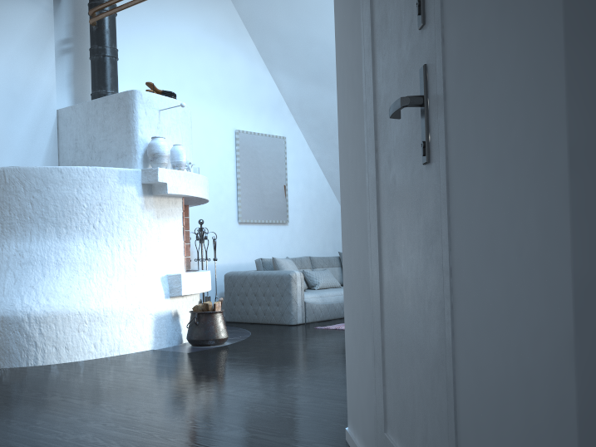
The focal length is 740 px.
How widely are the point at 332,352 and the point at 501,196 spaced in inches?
188

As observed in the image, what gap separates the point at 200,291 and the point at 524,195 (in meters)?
6.06

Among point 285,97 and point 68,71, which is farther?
point 285,97

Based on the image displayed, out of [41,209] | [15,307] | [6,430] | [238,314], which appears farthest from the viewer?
[238,314]

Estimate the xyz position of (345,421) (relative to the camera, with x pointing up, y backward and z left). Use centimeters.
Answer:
(-93, -344, -22)

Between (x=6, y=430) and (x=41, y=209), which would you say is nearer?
(x=6, y=430)

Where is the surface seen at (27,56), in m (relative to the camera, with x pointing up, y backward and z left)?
(1.61, -7.06, 2.59)

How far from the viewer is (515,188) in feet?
3.70

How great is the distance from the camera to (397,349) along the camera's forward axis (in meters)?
2.06

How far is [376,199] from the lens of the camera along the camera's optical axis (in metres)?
2.29

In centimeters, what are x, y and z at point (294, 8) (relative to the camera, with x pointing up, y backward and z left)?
(263, -916, 4)

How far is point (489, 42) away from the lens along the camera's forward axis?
1.23 m

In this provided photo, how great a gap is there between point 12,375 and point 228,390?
181cm

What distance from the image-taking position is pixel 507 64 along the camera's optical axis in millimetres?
1152

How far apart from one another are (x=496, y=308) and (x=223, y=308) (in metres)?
8.06

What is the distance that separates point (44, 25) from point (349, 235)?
214 inches

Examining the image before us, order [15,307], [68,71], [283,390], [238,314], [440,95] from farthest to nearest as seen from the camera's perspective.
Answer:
1. [238,314]
2. [68,71]
3. [15,307]
4. [283,390]
5. [440,95]

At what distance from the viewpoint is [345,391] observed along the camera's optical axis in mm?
4187

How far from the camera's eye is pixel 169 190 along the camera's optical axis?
6.54m

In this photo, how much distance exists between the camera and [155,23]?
856 centimetres

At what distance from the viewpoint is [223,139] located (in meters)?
9.30

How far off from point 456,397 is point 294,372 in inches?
139

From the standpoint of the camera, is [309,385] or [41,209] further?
[41,209]
